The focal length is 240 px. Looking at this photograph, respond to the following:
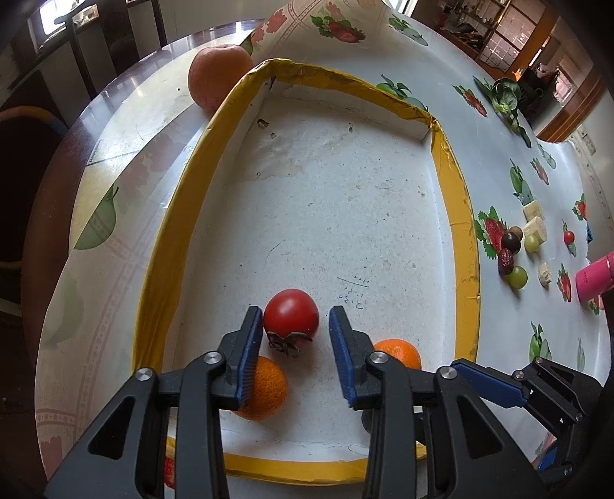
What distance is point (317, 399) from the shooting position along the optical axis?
0.399ft

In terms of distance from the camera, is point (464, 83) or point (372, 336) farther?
point (464, 83)

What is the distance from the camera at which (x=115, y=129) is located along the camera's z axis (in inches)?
8.54

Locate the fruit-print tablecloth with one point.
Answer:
[509,127]

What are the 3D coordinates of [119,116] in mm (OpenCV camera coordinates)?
(-253, -195, 227)

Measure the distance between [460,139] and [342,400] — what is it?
1.087 ft

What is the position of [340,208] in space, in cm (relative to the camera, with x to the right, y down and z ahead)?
(3.3, -3.2, 17.1)

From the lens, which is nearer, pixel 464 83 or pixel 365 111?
pixel 365 111

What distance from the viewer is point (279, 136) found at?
186mm

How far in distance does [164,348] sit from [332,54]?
368 mm

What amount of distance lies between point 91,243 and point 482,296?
1.016 ft

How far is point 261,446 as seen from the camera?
101 mm

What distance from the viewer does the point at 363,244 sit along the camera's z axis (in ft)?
0.535

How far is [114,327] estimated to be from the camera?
112mm

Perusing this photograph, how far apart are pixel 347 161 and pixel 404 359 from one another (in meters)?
0.158

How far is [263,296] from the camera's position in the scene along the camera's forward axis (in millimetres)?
141

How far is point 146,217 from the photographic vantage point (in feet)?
0.486

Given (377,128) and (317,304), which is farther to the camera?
(377,128)
